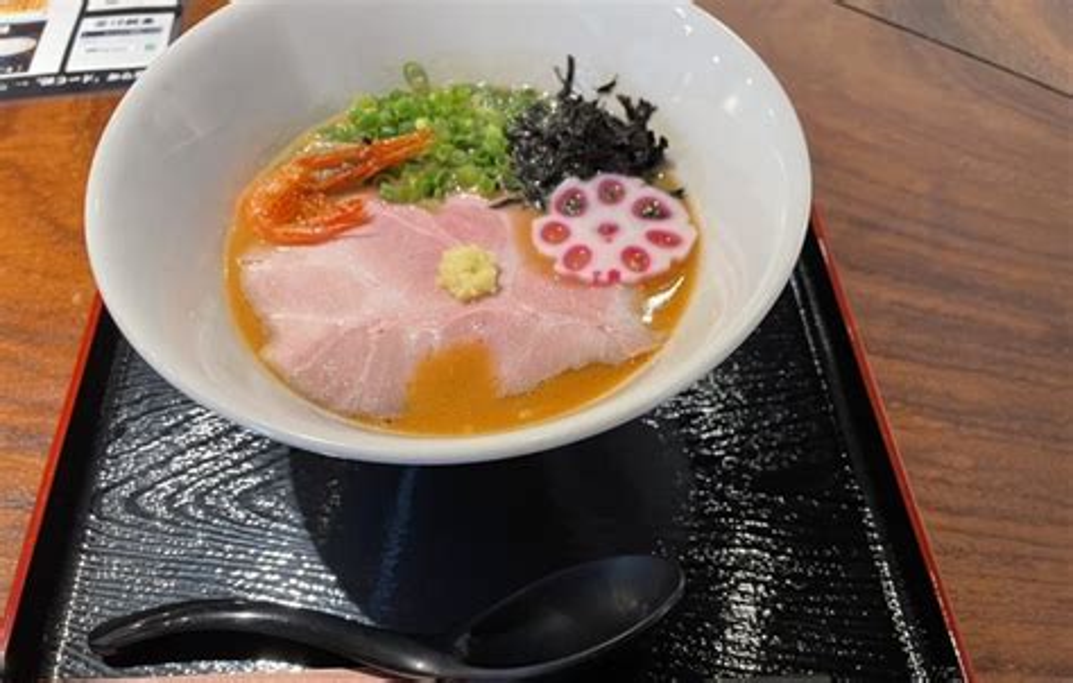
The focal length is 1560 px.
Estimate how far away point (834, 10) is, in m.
0.629
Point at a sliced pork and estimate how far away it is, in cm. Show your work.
Location: (410, 320)
Opposite edges: (252, 306), (637, 315)
Apparent size = sqrt((637 - 252)**2 + (315 - 306)**2) = 385 px
Real size ~ 11.8 cm
Depth = focal length * real size / apparent size = 1560 * 11.8 / 385 = 47.8 cm
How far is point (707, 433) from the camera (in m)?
0.477
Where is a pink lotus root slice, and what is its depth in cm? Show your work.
Location: (612, 231)
Opposite edges: (533, 227), (696, 234)
Apparent size = sqrt((696 - 533)**2 + (234 - 227)**2) = 163 px
Real size ~ 5.3 cm
Depth = focal length * real size / apparent size = 1560 * 5.3 / 163 = 50.7 cm
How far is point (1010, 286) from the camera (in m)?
0.529
